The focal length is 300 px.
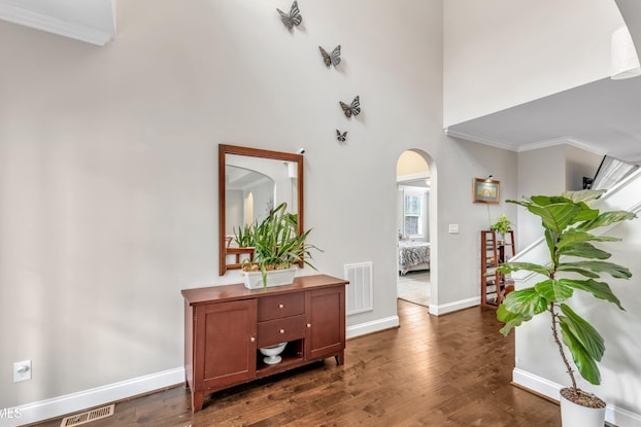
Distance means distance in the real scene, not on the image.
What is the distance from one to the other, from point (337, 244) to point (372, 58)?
86.8 inches

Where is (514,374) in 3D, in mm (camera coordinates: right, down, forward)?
(1533, 1270, 2423)

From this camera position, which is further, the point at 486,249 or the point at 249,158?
the point at 486,249

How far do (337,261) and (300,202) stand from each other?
2.59 ft

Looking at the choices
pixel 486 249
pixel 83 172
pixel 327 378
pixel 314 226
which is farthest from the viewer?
pixel 486 249

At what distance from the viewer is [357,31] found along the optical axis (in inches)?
136

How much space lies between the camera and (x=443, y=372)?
2590 millimetres

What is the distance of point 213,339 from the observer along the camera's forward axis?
213 centimetres

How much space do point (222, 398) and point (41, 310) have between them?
135 cm

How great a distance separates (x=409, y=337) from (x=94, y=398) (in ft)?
9.35

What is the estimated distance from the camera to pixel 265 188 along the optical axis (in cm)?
282

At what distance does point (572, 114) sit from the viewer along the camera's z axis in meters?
3.55

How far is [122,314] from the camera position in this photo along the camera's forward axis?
2224 millimetres

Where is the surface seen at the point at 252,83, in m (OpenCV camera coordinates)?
(-0.62, -1.19, 2.78)

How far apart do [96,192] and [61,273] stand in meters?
0.58

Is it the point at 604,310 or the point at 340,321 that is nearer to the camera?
the point at 604,310

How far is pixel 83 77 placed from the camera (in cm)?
212

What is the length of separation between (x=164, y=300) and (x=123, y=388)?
65cm

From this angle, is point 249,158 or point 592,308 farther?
point 249,158

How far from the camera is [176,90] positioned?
8.03 feet

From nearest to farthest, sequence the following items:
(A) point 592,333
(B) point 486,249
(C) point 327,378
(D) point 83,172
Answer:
(A) point 592,333, (D) point 83,172, (C) point 327,378, (B) point 486,249

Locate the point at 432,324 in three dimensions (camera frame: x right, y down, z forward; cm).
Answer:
(138, 137, 377)

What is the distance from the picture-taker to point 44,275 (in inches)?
78.4
